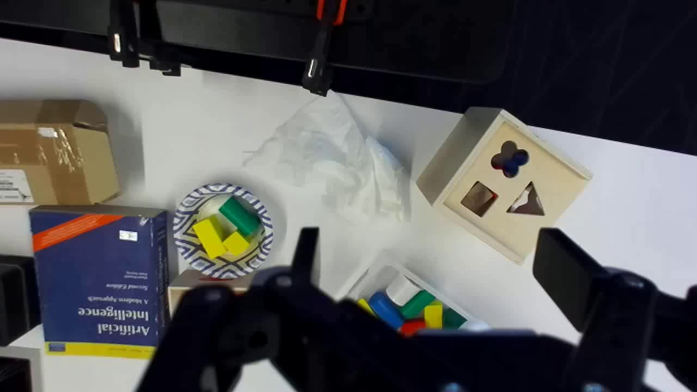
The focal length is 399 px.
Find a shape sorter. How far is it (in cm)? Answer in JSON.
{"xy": [531, 217], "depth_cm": 49.3}
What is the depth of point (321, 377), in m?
0.099
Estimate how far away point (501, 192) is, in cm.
48.4
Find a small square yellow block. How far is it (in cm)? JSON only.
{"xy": [235, 244], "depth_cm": 61.1}
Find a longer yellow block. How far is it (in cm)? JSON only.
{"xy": [210, 236], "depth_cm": 60.9}
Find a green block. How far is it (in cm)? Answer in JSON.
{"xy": [240, 215], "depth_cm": 60.3}
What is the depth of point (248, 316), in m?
0.110
